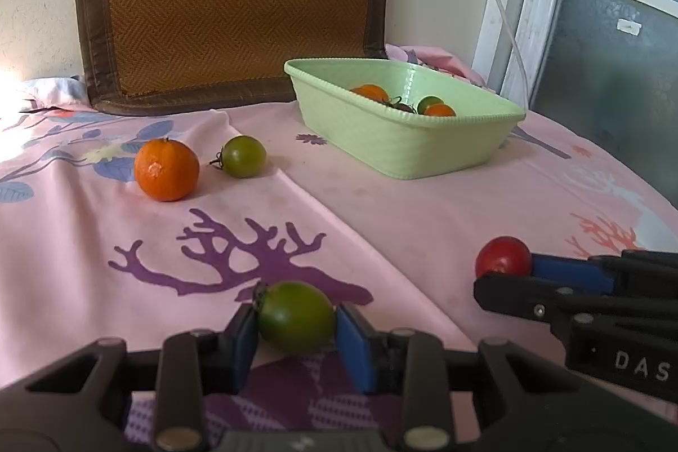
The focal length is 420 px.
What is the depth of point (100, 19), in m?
0.37
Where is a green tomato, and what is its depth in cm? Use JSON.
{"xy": [295, 317], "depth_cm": 14.0}
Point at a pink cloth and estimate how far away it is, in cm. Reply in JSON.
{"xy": [11, 279], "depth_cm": 16.3}
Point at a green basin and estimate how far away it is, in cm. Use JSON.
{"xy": [405, 144], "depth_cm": 27.3}
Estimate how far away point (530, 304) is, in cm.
15.6
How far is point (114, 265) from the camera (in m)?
0.19
